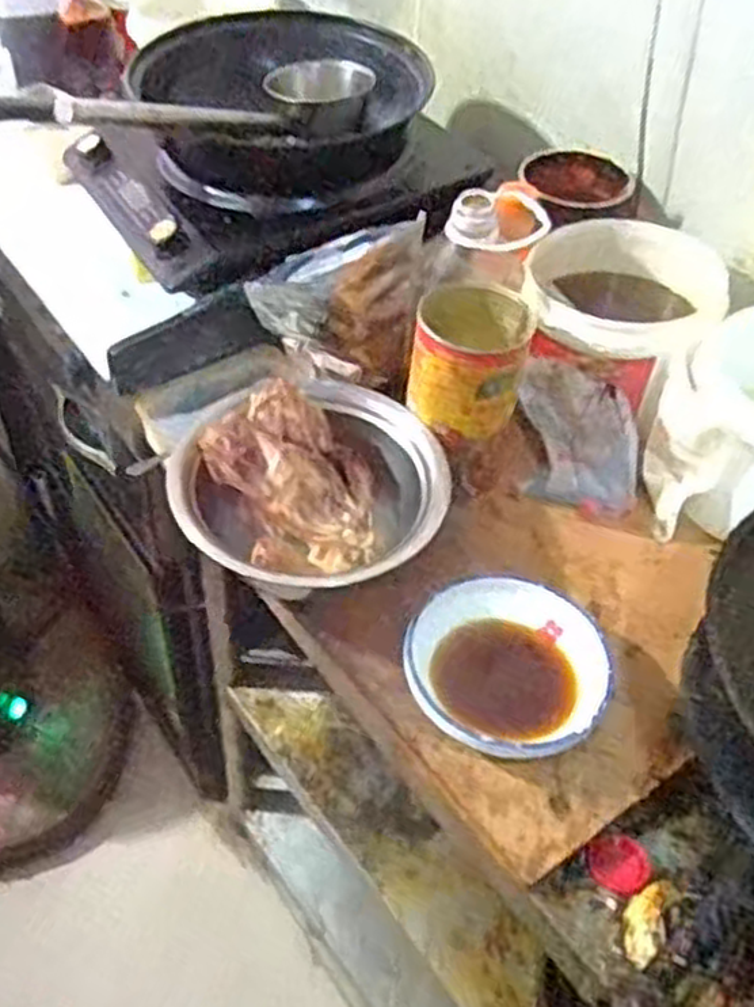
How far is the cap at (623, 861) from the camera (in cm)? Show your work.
Endpoints: (586, 865), (652, 865)
True span ≈ 5.0 cm
Apparent span = 652 - 586 = 66 px
Focal length ≈ 960 px
Depth = focal length · true span / apparent span = 960 · 5.0 / 66 = 72.7 cm
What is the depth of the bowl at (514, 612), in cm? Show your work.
Endpoints: (402, 666), (613, 666)
True span ≈ 17.5 cm
Apparent span = 613 - 402 = 211 px
Depth = focal length · true span / apparent span = 960 · 17.5 / 211 = 79.6 cm
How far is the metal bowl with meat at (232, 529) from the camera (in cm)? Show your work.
Endpoints: (165, 490), (452, 490)
True span ≈ 26.1 cm
Apparent span = 452 - 165 = 287 px
Depth = focal length · true span / apparent span = 960 · 26.1 / 287 = 87.3 cm
